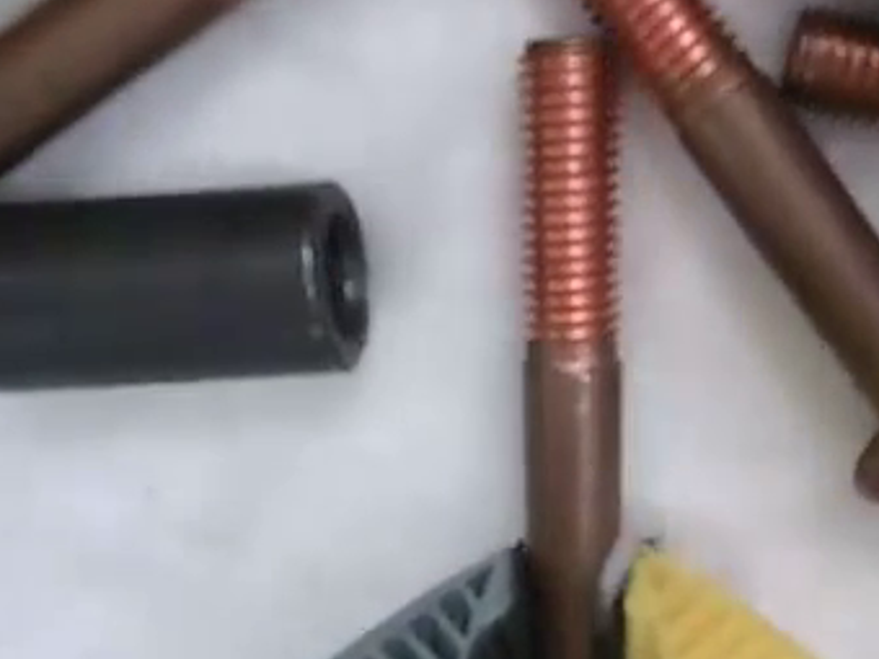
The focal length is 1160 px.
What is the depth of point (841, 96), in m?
0.104
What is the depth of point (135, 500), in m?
0.127
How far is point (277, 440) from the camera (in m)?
0.124
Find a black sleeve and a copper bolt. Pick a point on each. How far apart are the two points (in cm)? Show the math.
Black sleeve: at (148, 282), depth ≈ 10.2 cm
Copper bolt: at (567, 383), depth ≈ 11.2 cm
Gap across the image ≈ 3.7 cm
Depth gap = 11.2 - 10.2 = 1.0 cm
Straight-line distance = √(gap across the image² + depth gap²) = √(3.7² + 1.0²) = 3.8 cm
